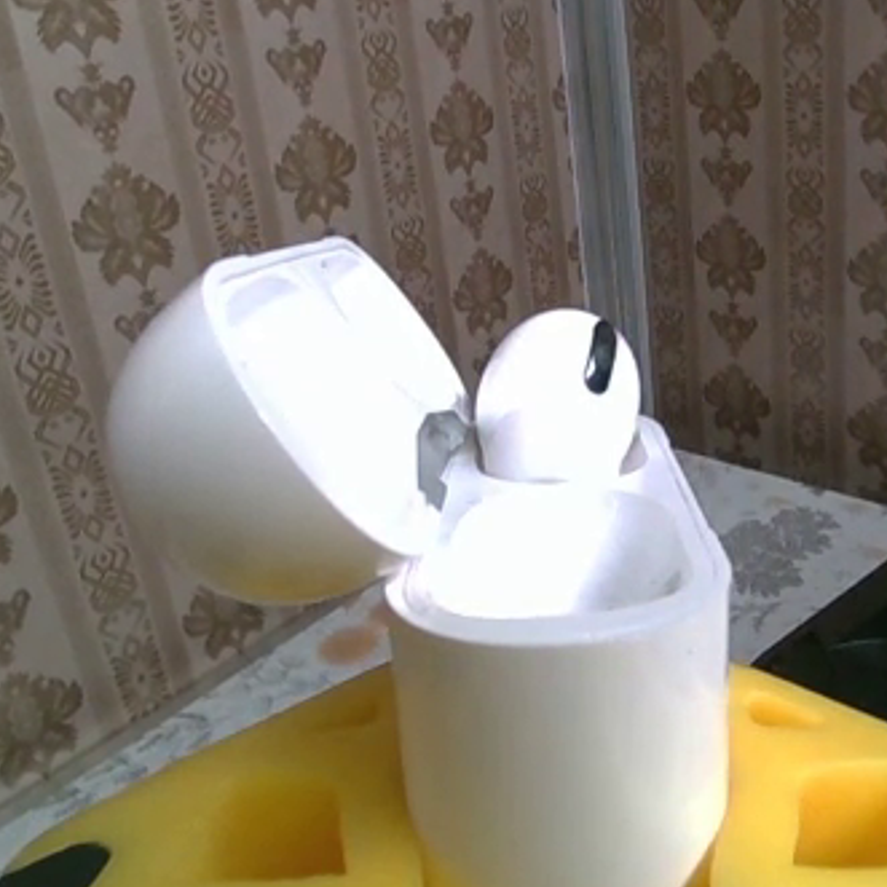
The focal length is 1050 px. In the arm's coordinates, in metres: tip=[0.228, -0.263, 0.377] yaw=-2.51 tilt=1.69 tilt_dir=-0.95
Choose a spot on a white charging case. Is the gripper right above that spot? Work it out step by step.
White charging case: at (558, 687)
Going straight down, the gripper lands at: (565, 721)
Error right in the image: about 0.002 m
Error up in the image: about -0.030 m (as if seen from straight overhead; perspective puts the point's pixel above the landing spot)
Image right, in the arm's axes = (cos(yaw), sin(yaw)) = (cos(-2.51), sin(-2.51)) = (-0.807, -0.590)
Image up, in the arm's axes = (-sin(yaw), cos(yaw)) = (0.590, -0.807)
Move = error right * image right + error up * image up = 0.002 * (-0.807, -0.590) + (-0.030) * (0.590, -0.807) = (-0.019, 0.023) m
New position = tip + move = (0.228, -0.263) + (-0.019, 0.023) = (0.209, -0.240) m
Length of the move = sqrt((-0.019)^2 + 0.023^2) = 0.030 m
Lined up (within 0.02 m)? 0.030 >= 0.02, so no
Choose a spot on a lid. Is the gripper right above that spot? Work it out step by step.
Lid: at (239, 419)
Going straight down, the gripper lands at: (565, 721)
Error right in the image: about -0.013 m
Error up in the image: about -0.028 m (as if seen from straight overhead; perspective puts the point's pixel above the landing spot)
Image right, in the arm's axes = (cos(yaw), sin(yaw)) = (cos(-2.51), sin(-2.51)) = (-0.807, -0.590)
Image up, in the arm's axes = (-sin(yaw), cos(yaw)) = (0.590, -0.807)
Move = error right * image right + error up * image up = -0.013 * (-0.807, -0.590) + (-0.028) * (0.590, -0.807) = (-0.006, 0.030) m
New position = tip + move = (0.228, -0.263) + (-0.006, 0.030) = (0.222, -0.233) m
Length of the move = sqrt((-0.006)^2 + 0.030^2) = 0.031 m
Lined up (within 0.02 m)? 0.031 >= 0.02, so no
